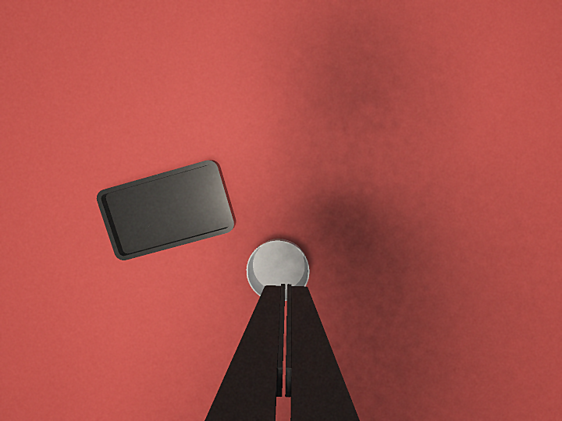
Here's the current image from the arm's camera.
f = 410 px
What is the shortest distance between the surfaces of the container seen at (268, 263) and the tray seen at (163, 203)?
2.9 centimetres.

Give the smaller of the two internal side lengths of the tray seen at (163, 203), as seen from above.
6.3 centimetres.

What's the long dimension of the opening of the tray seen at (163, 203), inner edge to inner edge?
11.3 centimetres.

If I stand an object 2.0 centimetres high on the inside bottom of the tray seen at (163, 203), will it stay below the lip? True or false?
False.

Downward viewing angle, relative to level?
82°.

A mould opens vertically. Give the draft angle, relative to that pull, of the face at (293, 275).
90°.

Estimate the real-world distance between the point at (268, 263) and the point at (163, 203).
11.9 centimetres.

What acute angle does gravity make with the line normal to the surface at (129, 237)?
0°.

